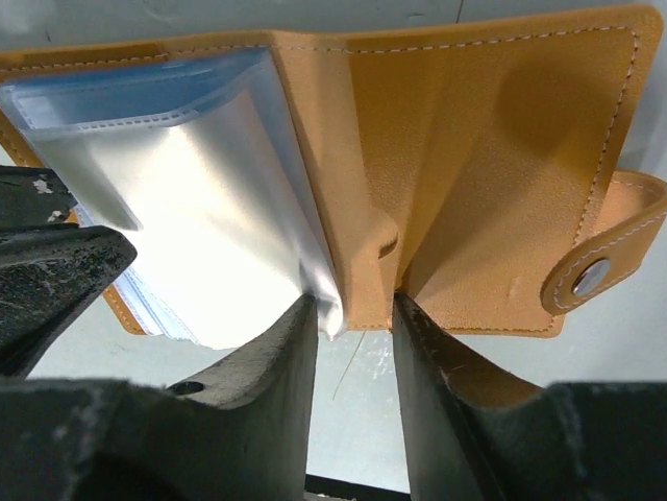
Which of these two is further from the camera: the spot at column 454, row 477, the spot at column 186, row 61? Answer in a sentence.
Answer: Comparing how far the spot at column 454, row 477 and the spot at column 186, row 61 are from the camera, the farther is the spot at column 186, row 61.
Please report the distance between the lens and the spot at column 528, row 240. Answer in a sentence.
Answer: The distance between the lens and the spot at column 528, row 240 is 11.9 cm.
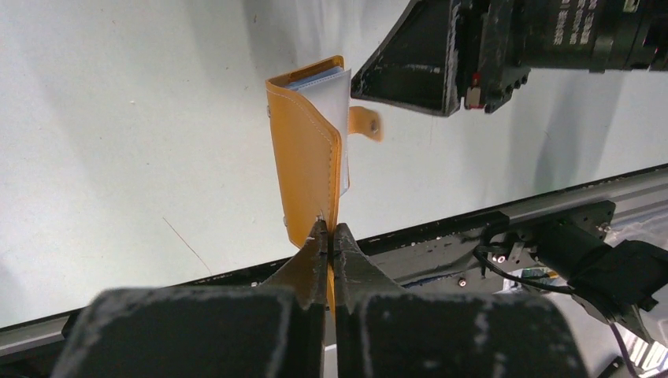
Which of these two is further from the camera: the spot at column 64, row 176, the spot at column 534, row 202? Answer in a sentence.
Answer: Comparing how far the spot at column 64, row 176 and the spot at column 534, row 202 are from the camera, the farther is the spot at column 534, row 202.
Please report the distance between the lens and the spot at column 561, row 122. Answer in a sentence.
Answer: The distance between the lens and the spot at column 561, row 122 is 37.7 cm.
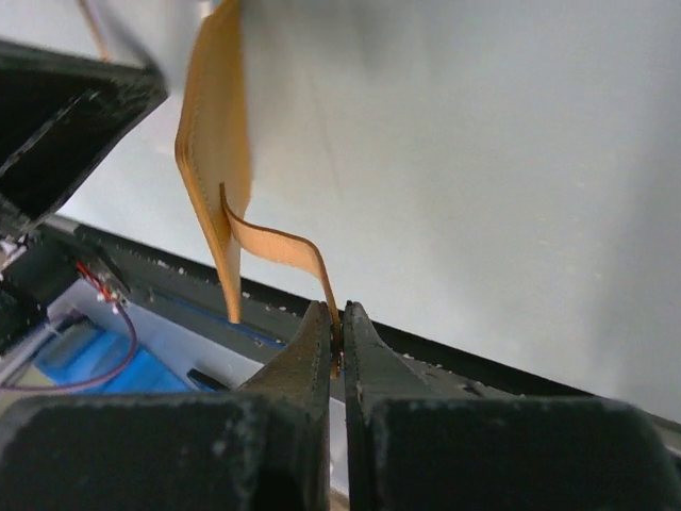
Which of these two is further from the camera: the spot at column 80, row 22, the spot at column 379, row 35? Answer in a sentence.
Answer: Comparing how far the spot at column 80, row 22 and the spot at column 379, row 35 are from the camera, the farther is the spot at column 80, row 22.
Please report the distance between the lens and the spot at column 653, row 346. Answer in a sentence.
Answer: The distance between the lens and the spot at column 653, row 346 is 17.0 cm.
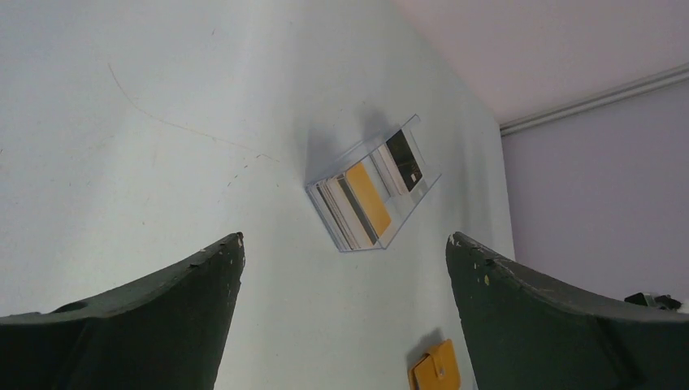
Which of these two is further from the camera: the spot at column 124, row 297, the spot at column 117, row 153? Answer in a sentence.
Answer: Comparing how far the spot at column 124, row 297 and the spot at column 117, row 153 are from the camera, the farther is the spot at column 117, row 153.
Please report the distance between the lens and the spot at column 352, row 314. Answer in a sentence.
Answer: The distance between the lens and the spot at column 352, row 314 is 39.6 cm.
